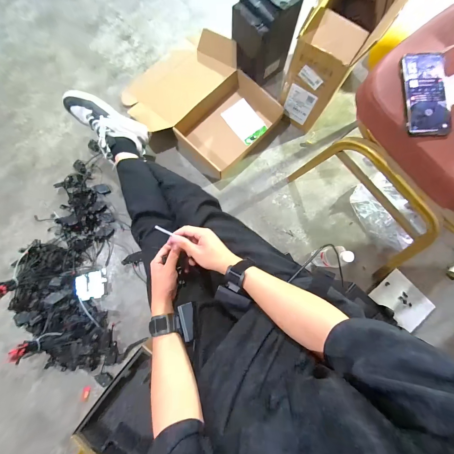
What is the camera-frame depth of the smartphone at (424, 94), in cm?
40.8
